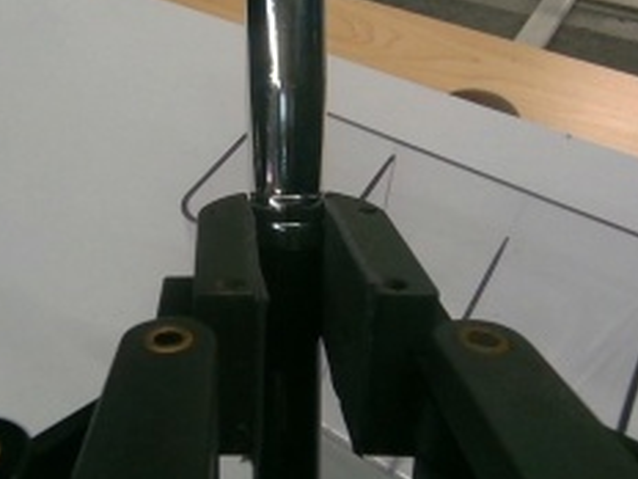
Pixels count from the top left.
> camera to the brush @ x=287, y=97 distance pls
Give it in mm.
88 mm.
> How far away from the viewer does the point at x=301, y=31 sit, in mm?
86 mm.
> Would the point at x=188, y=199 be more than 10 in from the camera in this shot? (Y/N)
N.
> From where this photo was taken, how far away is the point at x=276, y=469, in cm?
8.9 cm.
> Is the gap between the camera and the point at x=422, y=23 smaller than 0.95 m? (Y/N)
Y.
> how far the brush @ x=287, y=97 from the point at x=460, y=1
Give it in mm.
1672 mm.
